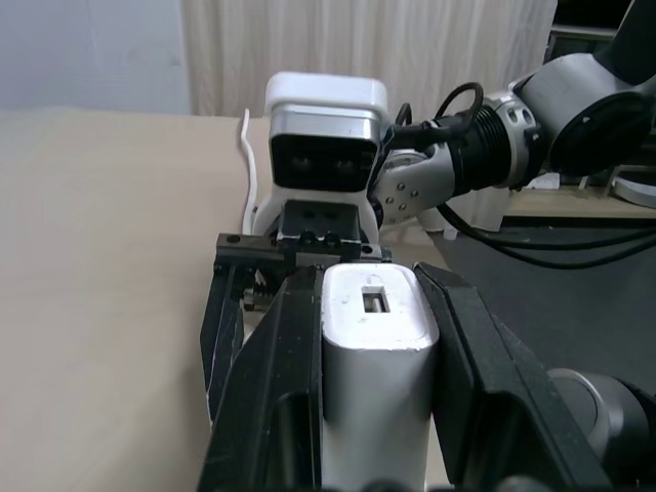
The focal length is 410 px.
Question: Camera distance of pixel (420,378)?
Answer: 73 mm

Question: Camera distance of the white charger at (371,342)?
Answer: 72 mm

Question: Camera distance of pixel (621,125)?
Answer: 252 mm

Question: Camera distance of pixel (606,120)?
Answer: 251 mm

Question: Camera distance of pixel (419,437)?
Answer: 78 mm

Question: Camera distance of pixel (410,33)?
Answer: 1300 mm

